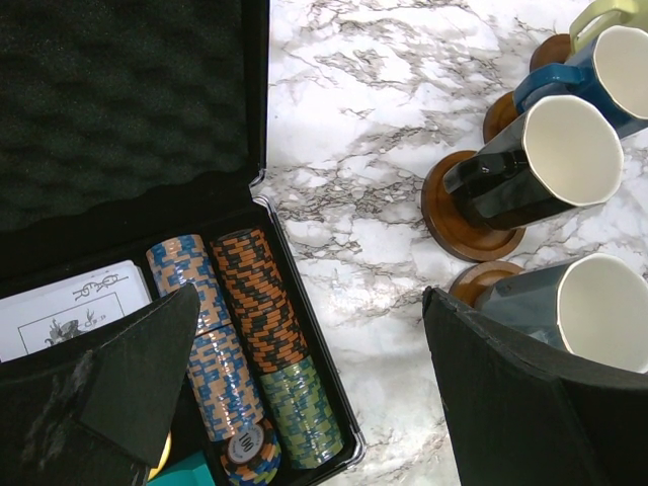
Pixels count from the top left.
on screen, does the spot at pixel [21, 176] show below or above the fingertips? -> above
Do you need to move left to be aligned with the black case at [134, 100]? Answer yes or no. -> yes
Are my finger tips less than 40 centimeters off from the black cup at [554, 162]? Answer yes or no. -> yes
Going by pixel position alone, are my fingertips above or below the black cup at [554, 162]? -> below
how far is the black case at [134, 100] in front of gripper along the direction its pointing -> 10.9 centimeters
